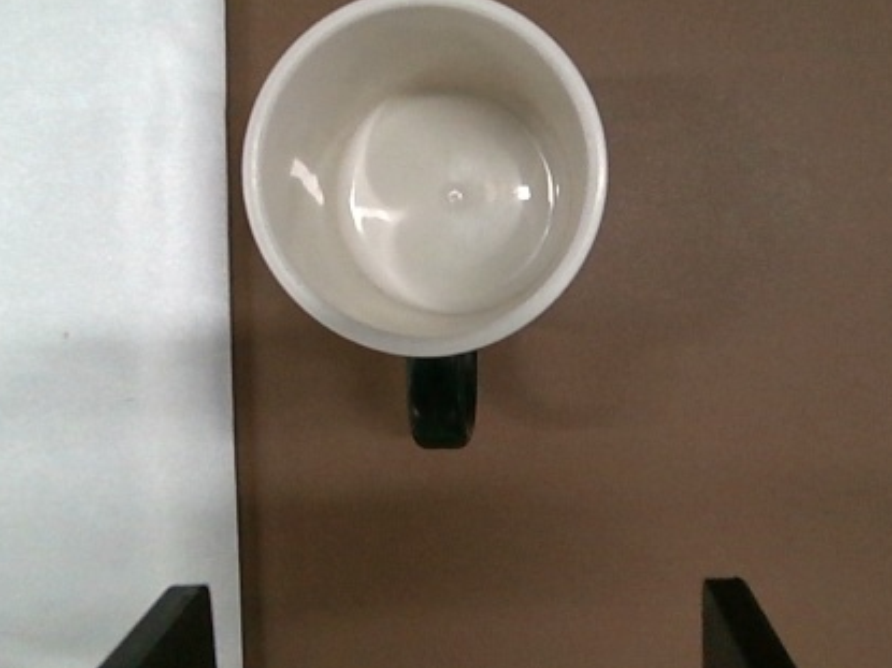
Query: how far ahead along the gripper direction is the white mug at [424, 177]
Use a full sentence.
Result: Along where the gripper points, the separation between its tips and the white mug at [424, 177] is 14.8cm.
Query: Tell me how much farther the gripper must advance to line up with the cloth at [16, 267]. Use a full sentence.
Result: The cloth at [16, 267] lies ahead of the gripper tips, along the gripper axis, by 14.9cm.
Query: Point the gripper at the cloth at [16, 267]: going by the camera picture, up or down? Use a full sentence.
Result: To face the cloth at [16, 267] head-on, the arm should shift in its camera frame up.
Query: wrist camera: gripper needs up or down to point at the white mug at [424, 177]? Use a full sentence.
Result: In this camera frame, the fingers aim at the white mug at [424, 177] once they move up.
